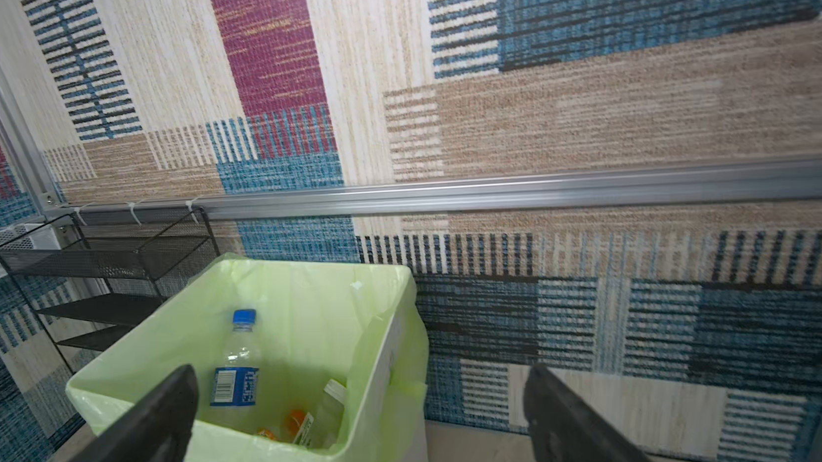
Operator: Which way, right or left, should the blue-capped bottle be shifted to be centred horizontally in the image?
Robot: right
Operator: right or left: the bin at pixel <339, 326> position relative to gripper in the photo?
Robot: left
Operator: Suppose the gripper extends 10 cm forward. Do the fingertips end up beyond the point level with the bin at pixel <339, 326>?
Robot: no
